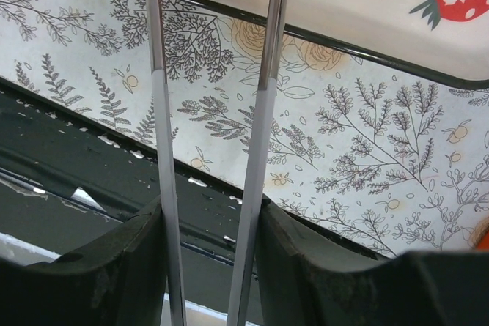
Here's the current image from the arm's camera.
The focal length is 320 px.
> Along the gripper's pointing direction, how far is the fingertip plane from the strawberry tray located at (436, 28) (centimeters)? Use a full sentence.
Along the tool axis, the strawberry tray sits beyond the tool tip by 10.2 cm.
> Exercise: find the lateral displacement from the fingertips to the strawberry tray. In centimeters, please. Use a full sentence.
In the left-right direction, the strawberry tray is displaced from the claw by 13.6 cm right.
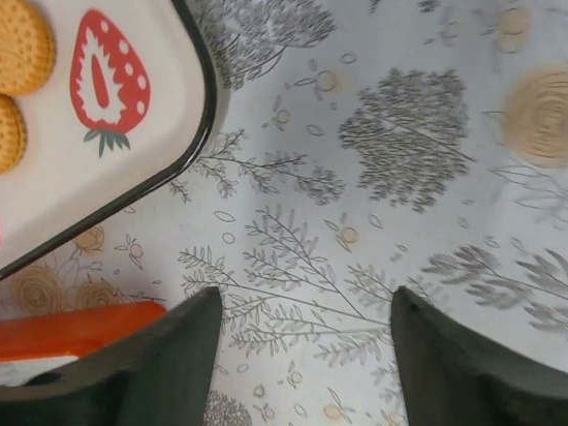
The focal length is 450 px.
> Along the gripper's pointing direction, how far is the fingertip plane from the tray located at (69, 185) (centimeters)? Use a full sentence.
Along the tool axis, the tray sits beyond the tool tip by 9.4 cm.
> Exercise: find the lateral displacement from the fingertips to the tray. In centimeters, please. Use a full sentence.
In the left-right direction, the tray is displaced from the claw by 12.8 cm left.
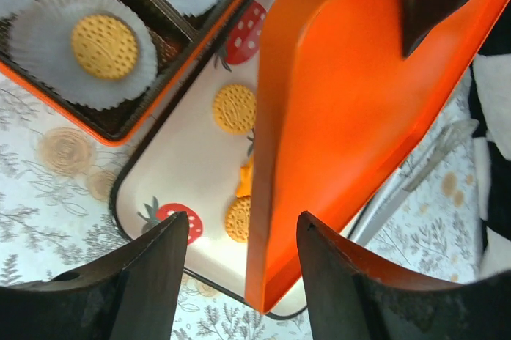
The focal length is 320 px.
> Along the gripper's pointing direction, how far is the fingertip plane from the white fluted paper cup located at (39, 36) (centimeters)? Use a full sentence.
Along the tool axis, the white fluted paper cup located at (39, 36) sits beyond the tool tip by 14.3 cm.
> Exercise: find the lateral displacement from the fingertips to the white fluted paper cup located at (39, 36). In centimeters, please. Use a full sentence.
In the left-right direction, the white fluted paper cup located at (39, 36) is displaced from the claw by 14.6 cm left.
